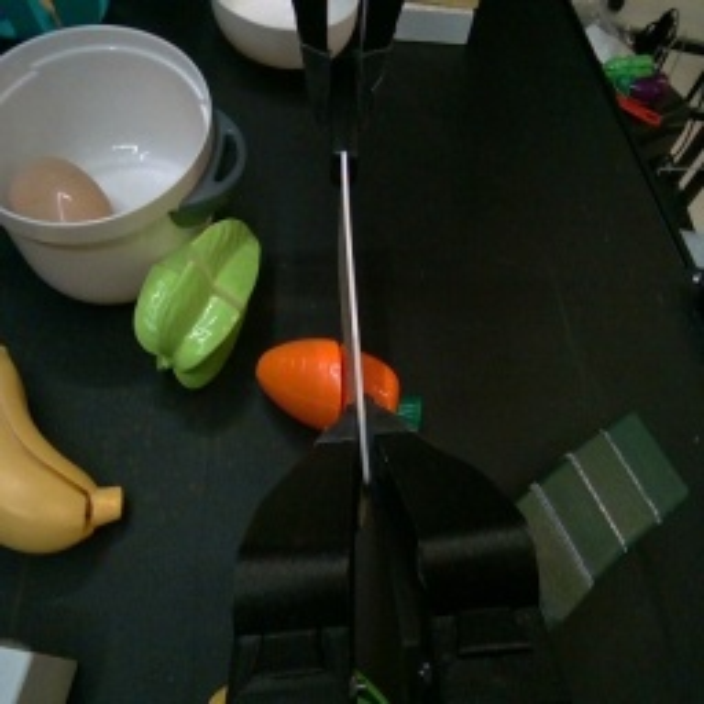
### For this image, is the camera closer to point column 108, row 45 or not, when compared with the dark green block at pixel column 622, row 496? Reply YES or NO.
NO

### Report the depth value at the banana at pixel column 42, row 482. Give it in inches. Round it. Don't use digits.
seven inches

### Judging from the image, how far is the black bench at pixel column 523, row 248 from the banana at pixel column 42, row 482 in inches? Round it. Don't use digits.
twelve inches

### the egg at pixel column 64, row 193 further from lens than the black bench at pixel column 523, row 248
Reply YES or NO.
NO

### Give me the depth of point column 50, row 141. Give it in inches. Round it. Don't use digits.
ten inches

### how far the egg at pixel column 64, row 193 from the dark green block at pixel column 622, row 496
Give it in inches. Round it. Don't use digits.
eleven inches

### What's the camera's distance to point column 163, row 639 in inches? Round it. Don't use digits.
seven inches

